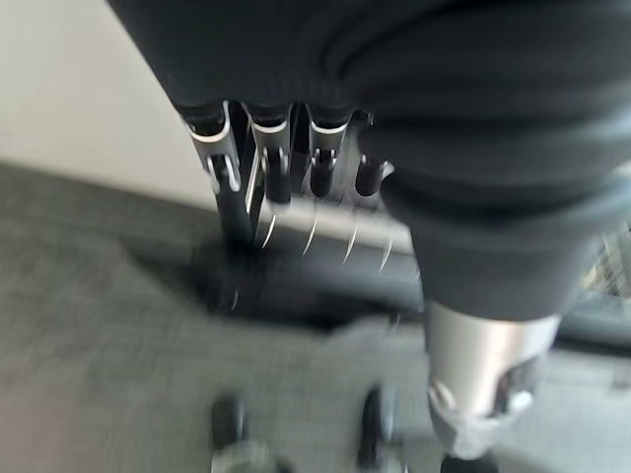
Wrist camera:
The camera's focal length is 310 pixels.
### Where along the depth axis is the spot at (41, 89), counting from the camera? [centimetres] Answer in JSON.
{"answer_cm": 43.1}

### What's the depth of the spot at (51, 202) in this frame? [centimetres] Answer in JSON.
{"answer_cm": 67.8}

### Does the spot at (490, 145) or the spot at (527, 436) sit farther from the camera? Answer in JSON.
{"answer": "spot at (527, 436)"}

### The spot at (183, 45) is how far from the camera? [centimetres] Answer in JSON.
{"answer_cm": 6.6}

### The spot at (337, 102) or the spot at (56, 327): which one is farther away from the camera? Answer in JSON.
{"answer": "spot at (56, 327)"}

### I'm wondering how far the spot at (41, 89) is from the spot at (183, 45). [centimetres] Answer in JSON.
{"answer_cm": 55.0}

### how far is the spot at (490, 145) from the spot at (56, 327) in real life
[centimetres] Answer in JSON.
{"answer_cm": 80.1}

